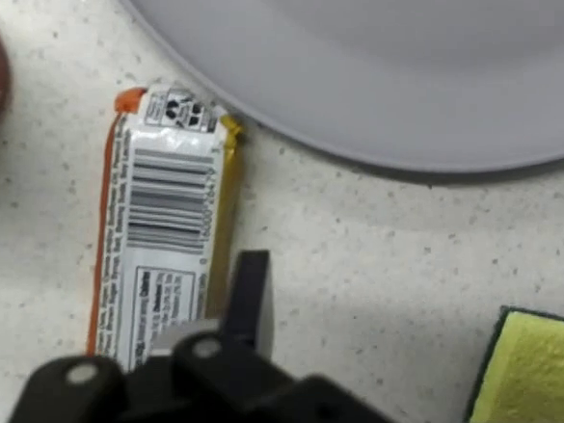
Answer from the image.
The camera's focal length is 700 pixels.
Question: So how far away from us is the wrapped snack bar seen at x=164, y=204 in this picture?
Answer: That's 22.7 centimeters.

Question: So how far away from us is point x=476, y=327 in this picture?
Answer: That's 25.7 centimeters.

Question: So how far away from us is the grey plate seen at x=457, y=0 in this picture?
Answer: That's 22.8 centimeters.

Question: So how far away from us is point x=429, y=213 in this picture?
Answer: That's 24.8 centimeters.

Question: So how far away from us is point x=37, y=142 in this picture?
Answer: That's 25.1 centimeters.

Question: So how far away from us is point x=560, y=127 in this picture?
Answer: That's 22.8 centimeters.

